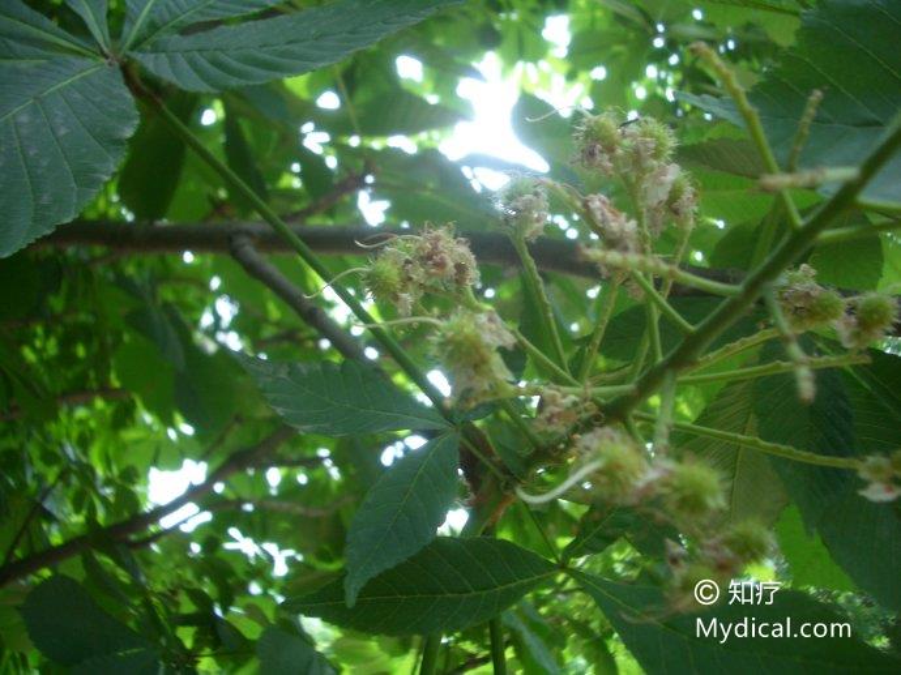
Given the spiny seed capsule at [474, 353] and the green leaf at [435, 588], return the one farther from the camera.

the green leaf

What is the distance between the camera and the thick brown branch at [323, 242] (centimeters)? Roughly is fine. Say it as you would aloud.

seventy-two centimetres

